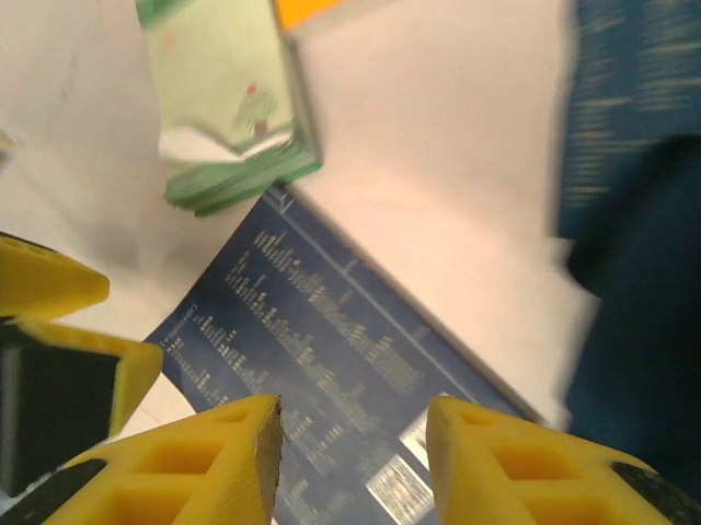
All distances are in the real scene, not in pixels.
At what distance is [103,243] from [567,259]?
0.953 ft

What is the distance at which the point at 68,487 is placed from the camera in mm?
57

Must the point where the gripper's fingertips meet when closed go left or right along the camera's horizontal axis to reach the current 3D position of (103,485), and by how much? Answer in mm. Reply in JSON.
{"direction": "left", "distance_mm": 35}

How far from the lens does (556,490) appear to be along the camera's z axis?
0.189 ft

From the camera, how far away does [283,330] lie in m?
0.23

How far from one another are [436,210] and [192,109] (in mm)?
154

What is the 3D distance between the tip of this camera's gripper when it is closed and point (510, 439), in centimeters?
3.5

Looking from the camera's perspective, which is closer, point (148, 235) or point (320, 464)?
point (320, 464)

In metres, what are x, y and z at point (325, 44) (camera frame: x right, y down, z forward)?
(-0.012, -0.122, 0.240)

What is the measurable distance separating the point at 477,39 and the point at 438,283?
122 millimetres

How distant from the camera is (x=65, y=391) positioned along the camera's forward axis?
149 millimetres

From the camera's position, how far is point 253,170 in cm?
22.9

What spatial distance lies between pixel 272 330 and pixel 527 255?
0.444 ft

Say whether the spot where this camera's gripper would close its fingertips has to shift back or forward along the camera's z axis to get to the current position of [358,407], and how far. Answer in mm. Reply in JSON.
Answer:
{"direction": "forward", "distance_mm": 120}

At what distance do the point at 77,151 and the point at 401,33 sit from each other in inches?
9.72

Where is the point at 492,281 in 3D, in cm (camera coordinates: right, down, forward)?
(6.9, 1.0, 20.3)

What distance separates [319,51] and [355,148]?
0.202ft

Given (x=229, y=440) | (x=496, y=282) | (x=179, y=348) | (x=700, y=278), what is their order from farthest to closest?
(x=179, y=348) > (x=496, y=282) > (x=700, y=278) > (x=229, y=440)

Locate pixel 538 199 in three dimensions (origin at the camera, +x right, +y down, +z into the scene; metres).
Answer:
(0.088, -0.028, 0.196)

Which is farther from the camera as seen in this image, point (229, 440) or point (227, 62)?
point (227, 62)

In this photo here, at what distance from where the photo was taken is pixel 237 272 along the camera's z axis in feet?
0.80

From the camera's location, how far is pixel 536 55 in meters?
0.20

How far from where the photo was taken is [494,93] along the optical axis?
0.20m

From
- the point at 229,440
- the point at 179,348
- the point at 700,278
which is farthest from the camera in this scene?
the point at 179,348

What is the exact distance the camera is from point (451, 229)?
211 millimetres

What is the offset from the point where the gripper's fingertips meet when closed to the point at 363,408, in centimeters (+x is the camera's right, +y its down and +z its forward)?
(0.6, 3.9, 11.9)

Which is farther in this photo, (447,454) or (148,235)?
(148,235)
